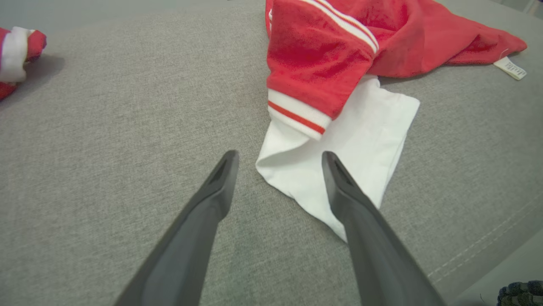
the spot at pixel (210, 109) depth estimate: 16.1 centimeters
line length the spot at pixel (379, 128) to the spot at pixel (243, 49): 15.1 centimeters
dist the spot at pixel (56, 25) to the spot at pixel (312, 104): 39.7 centimeters
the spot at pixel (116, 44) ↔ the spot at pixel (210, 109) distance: 16.4 centimeters
